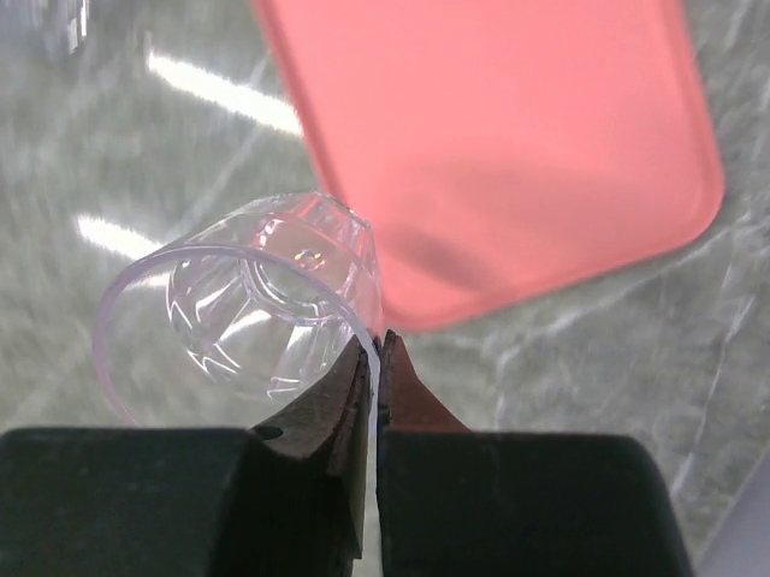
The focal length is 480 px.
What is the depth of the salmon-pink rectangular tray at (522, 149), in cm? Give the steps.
True size ≈ 22.0 cm
Edges: (320, 173), (689, 48)
Size in the image = sqrt((689 - 320)^2 + (173 - 48)^2) = 390 px
Depth = focal length * true size / size in the image = 480 * 22.0 / 390 = 27.1 cm
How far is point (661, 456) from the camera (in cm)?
31.3
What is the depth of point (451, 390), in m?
0.318
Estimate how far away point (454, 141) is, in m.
0.286
